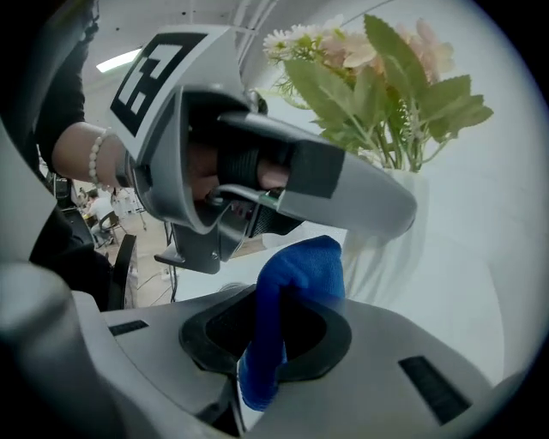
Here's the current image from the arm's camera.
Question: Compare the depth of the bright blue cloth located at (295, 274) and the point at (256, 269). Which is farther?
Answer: That would be the point at (256, 269).

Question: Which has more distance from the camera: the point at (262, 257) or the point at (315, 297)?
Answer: That would be the point at (262, 257).

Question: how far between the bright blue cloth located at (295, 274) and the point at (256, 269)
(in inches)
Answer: Roughly 9.5 in in a straight line.

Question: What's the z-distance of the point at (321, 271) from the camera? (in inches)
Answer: Maybe 3.1 in.

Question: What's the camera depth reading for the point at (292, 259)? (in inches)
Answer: 3.1 in, roughly.

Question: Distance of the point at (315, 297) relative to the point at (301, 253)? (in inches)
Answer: They're about 1.2 in apart.

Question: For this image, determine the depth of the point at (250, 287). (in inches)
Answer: Depth: 3.0 in.

